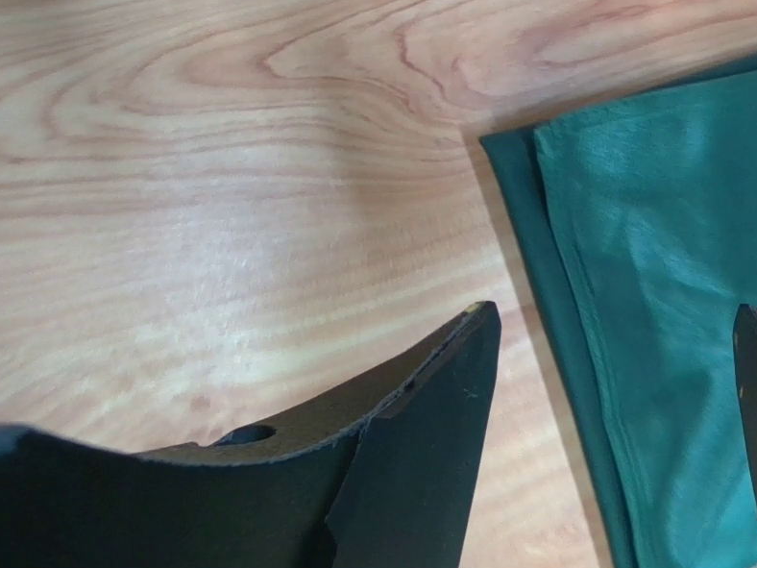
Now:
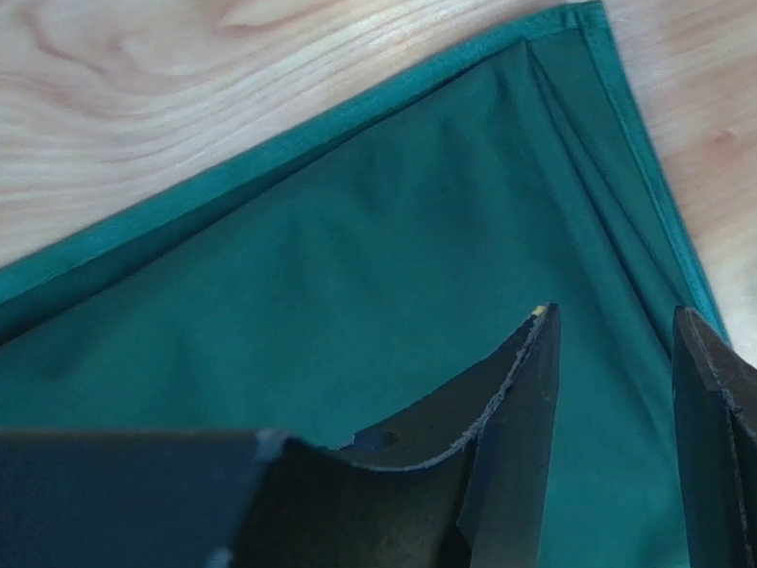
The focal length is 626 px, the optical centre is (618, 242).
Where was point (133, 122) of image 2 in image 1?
[450, 129]
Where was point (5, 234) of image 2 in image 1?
[330, 213]
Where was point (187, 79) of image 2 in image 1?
[499, 99]
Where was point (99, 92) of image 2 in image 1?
[433, 102]
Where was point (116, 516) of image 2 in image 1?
on the gripper
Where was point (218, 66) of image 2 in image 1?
[525, 92]
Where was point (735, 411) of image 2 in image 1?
on the gripper
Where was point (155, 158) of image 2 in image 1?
[459, 161]
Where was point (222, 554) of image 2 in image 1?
on the gripper
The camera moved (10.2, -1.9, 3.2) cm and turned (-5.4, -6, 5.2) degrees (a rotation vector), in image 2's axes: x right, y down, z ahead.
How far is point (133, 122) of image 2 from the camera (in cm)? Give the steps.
Match in image 1: (450, 129)
Lens distortion: too large to triangulate
Depth ≈ 17.9 cm
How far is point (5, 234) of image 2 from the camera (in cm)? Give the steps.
Match in image 1: (330, 213)
Lens distortion: too large to triangulate
Depth ≈ 17.7 cm
